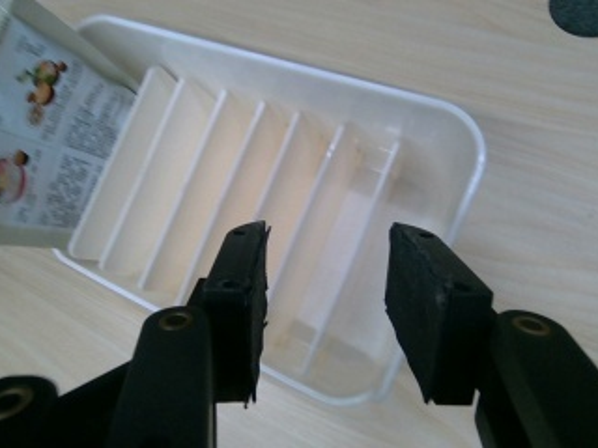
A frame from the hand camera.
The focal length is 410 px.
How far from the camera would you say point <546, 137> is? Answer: Roughly 24.1 cm from the viewpoint.
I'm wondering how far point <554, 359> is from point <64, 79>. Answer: I'd say 24.4 cm.
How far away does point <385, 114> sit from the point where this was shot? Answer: Its depth is about 19.2 cm.
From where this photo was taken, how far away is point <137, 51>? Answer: 23.7 cm or so.
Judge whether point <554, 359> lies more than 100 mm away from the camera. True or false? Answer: false
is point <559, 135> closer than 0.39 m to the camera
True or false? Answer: true
